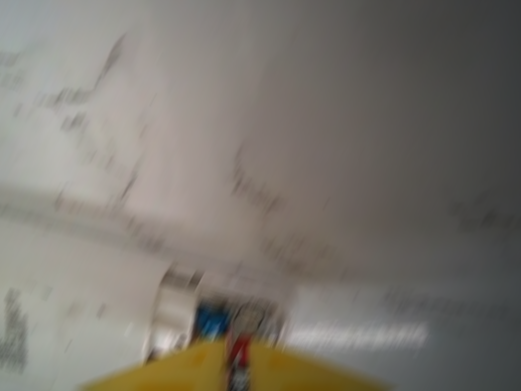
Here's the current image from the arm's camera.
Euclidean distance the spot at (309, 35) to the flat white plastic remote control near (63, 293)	0.090 m
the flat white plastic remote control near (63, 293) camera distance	0.101 m
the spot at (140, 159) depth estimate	0.108 m
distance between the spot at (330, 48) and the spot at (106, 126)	0.062 m
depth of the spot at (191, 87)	0.101 m
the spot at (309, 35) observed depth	0.095 m
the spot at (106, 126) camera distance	0.107 m
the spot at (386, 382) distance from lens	0.115 m
